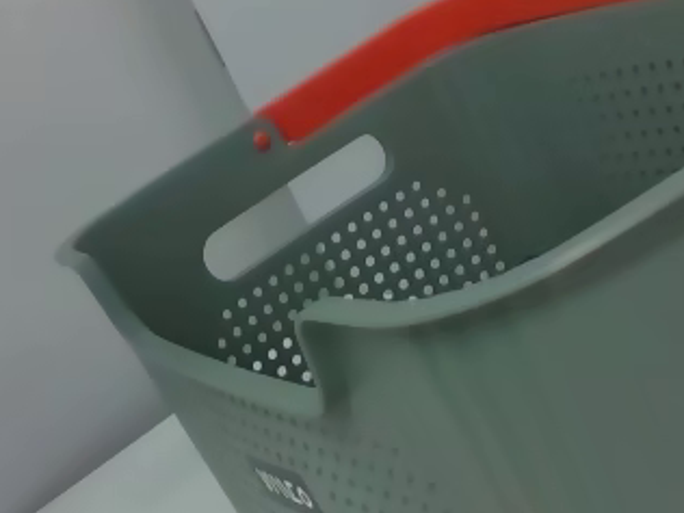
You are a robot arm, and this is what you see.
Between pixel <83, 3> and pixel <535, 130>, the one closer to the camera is pixel <535, 130>.
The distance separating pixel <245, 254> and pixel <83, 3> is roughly 0.202 metres.
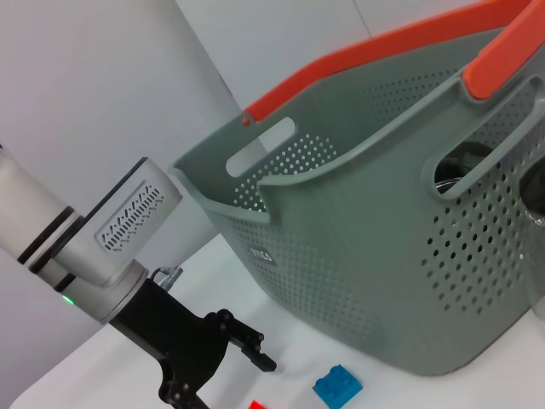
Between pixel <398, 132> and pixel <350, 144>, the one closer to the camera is pixel <398, 132>.
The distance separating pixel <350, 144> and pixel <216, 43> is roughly 0.309 metres.
